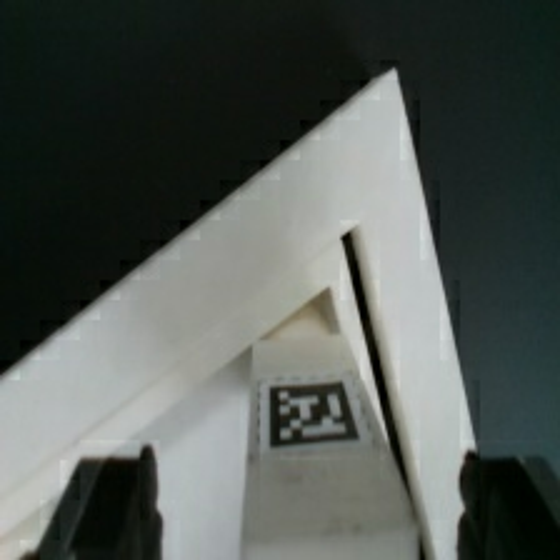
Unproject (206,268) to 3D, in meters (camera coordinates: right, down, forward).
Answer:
(-0.024, -0.001, 0.121)

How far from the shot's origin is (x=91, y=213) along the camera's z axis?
0.480 ft

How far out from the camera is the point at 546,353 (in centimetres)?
15.9

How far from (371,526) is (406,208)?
0.068 m

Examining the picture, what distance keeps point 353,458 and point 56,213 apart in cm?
12.2

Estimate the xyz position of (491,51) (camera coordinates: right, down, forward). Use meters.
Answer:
(0.075, -0.046, 0.144)

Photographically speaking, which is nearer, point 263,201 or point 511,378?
point 263,201

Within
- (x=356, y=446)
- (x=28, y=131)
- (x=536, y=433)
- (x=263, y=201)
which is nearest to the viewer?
(x=356, y=446)

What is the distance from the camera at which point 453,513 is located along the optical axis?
0.134 meters

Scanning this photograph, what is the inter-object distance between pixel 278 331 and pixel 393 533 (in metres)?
0.069

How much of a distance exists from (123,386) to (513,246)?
0.473ft

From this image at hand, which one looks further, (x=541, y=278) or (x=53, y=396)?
(x=541, y=278)

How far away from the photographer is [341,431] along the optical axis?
0.090 metres

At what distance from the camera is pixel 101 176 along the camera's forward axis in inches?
5.71

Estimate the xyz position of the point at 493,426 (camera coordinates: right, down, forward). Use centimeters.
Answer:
(8.5, 3.5, 16.1)

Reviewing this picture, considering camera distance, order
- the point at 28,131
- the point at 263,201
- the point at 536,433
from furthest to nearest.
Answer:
1. the point at 536,433
2. the point at 28,131
3. the point at 263,201

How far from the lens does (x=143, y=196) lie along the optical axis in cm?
14.6

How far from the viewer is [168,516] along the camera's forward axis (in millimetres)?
158

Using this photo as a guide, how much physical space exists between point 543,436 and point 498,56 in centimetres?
8.9

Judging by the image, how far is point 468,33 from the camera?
14.3 centimetres

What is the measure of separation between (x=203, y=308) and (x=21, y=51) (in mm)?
86

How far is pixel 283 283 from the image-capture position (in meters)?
0.123

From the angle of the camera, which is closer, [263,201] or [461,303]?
[263,201]
